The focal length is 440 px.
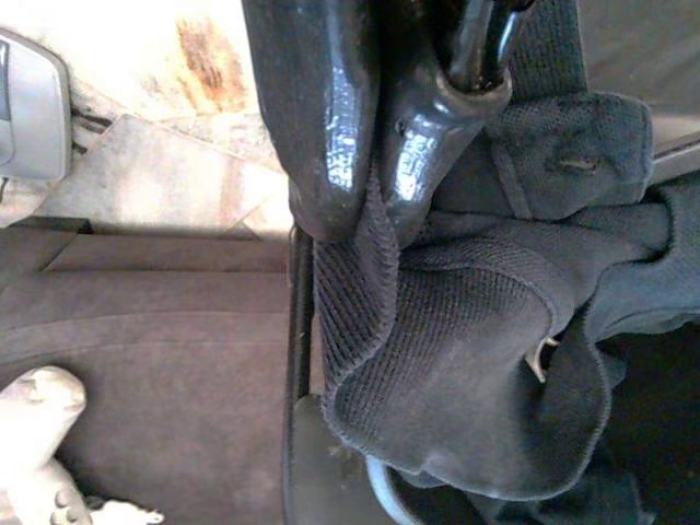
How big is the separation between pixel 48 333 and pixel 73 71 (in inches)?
17.27

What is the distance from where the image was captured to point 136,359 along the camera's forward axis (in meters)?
0.55

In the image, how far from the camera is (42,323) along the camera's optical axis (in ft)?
1.83

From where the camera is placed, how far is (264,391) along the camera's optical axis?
574 millimetres

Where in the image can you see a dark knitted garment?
(471, 361)

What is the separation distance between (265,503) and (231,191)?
22.50 inches

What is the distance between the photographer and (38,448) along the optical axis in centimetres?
50.7

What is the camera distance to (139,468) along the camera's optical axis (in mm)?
639

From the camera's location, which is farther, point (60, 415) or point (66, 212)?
point (66, 212)

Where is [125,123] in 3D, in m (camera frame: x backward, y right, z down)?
(-0.794, -0.415, -0.265)

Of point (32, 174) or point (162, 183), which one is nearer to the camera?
point (32, 174)

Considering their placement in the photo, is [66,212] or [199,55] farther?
[66,212]

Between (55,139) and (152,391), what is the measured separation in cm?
46.0

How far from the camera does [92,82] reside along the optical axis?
2.407 feet

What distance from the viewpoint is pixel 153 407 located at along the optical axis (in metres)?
0.57

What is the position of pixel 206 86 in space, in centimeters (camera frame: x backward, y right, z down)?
(-75.4, -25.3, -31.3)

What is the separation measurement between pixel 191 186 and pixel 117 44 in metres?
0.27

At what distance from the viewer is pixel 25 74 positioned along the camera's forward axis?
657mm
